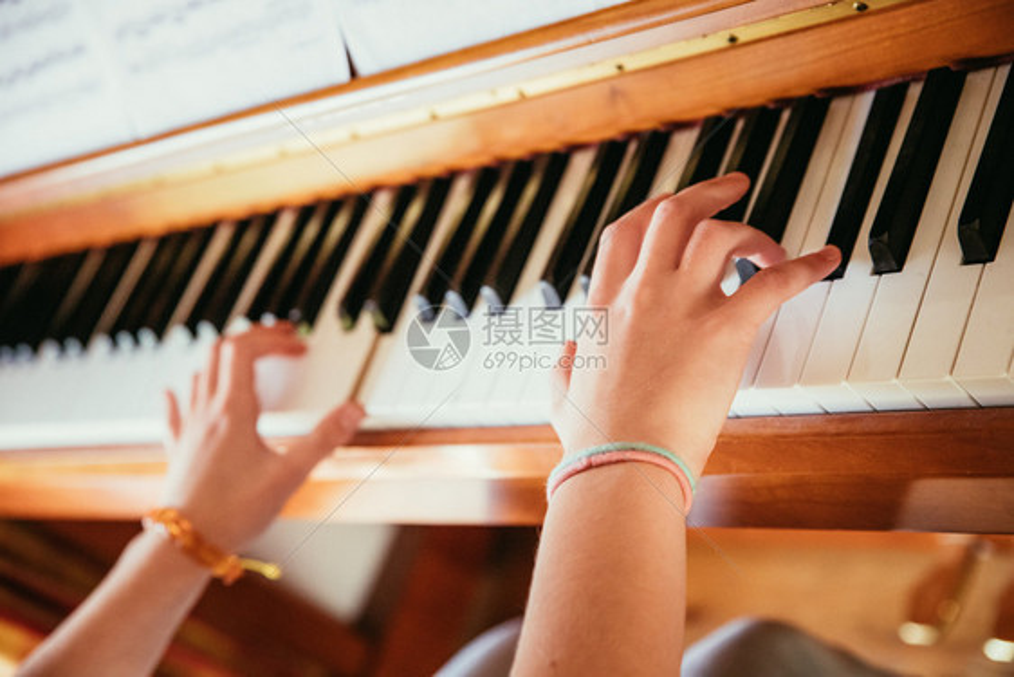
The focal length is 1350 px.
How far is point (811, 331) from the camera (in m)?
0.55
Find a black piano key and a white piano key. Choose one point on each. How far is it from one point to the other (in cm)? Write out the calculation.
Black piano key: at (913, 170), depth ~ 56.7 cm
White piano key: at (946, 296), depth ~ 53.0 cm
Gap in the image plane ~ 5.4 cm
Depth gap = 56.7 - 53.0 = 3.7 cm
Total distance = sqrt(gap in the image plane**2 + depth gap**2) = sqrt(5.4**2 + 3.7**2) = 6.5 cm
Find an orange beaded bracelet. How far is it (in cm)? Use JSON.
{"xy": [202, 547], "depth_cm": 66.4}
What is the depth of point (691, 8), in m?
0.60
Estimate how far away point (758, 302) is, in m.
0.51
